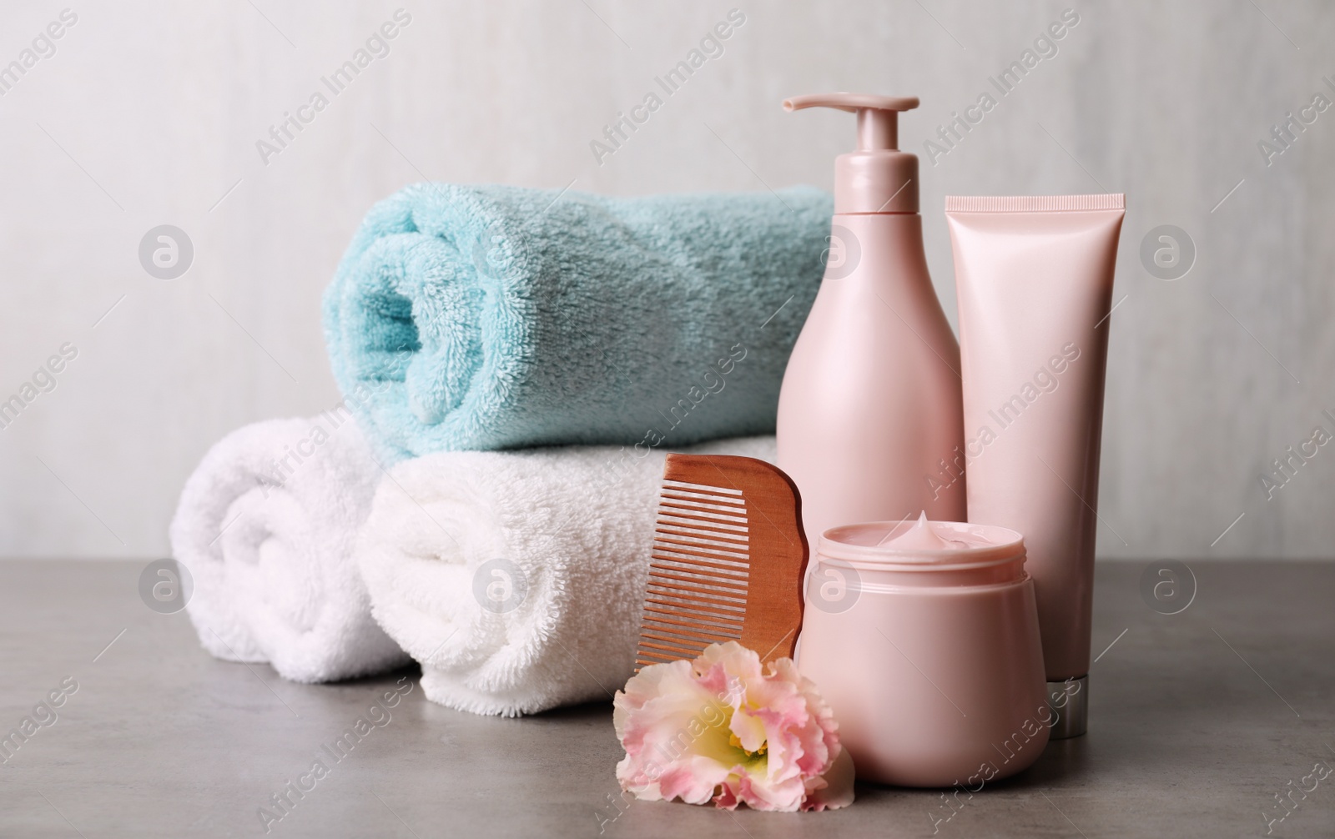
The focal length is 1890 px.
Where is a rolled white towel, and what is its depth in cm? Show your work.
Position in the image: (520, 570)
Opposite edges: (380, 622), (772, 458)
Apparent size = sqrt((772 - 380)^2 + (622 - 458)^2) = 425 px
True size ≈ 15.2 cm
Depth = focal length * true size / apparent size = 1890 * 15.2 / 425 = 67.6 cm
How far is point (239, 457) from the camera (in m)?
0.752
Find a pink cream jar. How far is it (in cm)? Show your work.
Position in the image: (928, 650)
Opposite edges: (872, 522), (984, 783)
Apparent size = sqrt((984 - 872)^2 + (783 - 522)^2) = 284 px
True size ≈ 8.7 cm
Depth = focal length * true size / apparent size = 1890 * 8.7 / 284 = 57.9 cm
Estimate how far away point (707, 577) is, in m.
0.640
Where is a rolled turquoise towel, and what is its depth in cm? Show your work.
Position in the image: (569, 316)
Opposite edges: (324, 333), (813, 296)
Apparent size = sqrt((813 - 324)^2 + (333 - 296)^2) = 490 px
True size ≈ 18.4 cm
Depth = focal length * true size / apparent size = 1890 * 18.4 / 490 = 71.0 cm
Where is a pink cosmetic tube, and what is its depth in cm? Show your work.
Position in the image: (1038, 399)
Opposite edges: (1025, 199), (1061, 736)
Apparent size = sqrt((1061 - 1025)^2 + (736 - 199)^2) = 538 px
True size ≈ 17.8 cm
Depth = focal length * true size / apparent size = 1890 * 17.8 / 538 = 62.5 cm
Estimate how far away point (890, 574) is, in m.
0.578
